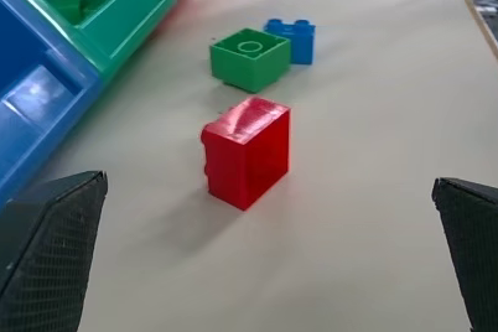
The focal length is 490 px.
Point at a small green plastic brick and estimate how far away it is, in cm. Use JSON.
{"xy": [252, 58], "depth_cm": 26.0}
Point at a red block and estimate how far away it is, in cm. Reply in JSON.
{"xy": [245, 145], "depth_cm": 17.9}
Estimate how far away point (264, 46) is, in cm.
28.5
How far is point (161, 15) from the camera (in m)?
0.30
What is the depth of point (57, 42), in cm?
21.0
